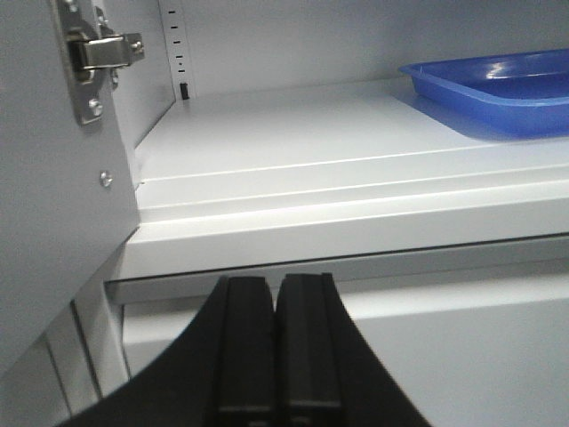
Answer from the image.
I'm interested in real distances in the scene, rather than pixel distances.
The Euclidean distance from the spot at pixel (282, 262) to the spot at pixel (323, 197) measures 0.05 m.
The z-distance from the camera to the spot at pixel (448, 291) is 0.28 m.
In this image, the depth of the spot at pixel (329, 185) is roughly 0.29 m.
